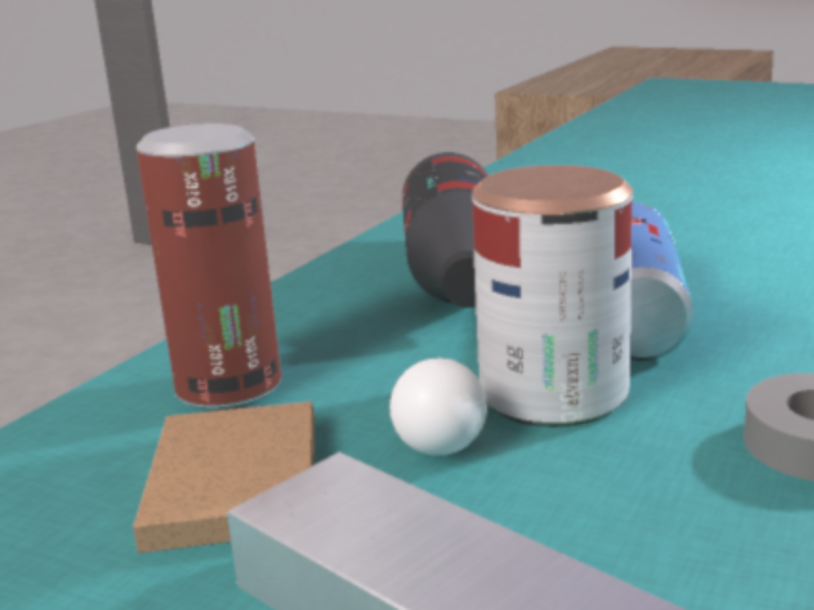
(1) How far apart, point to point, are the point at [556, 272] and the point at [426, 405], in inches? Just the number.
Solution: 3
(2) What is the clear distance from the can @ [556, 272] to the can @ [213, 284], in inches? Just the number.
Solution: 4
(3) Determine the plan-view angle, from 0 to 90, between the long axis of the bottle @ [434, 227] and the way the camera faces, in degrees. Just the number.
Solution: 0
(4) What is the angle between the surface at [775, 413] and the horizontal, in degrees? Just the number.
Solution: 0
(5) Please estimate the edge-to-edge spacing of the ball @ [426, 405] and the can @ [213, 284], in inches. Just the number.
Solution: 3
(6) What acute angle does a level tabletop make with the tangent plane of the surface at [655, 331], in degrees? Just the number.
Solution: 90
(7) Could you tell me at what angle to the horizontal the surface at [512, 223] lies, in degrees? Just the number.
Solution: 90
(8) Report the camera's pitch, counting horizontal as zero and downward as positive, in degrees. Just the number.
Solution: 21
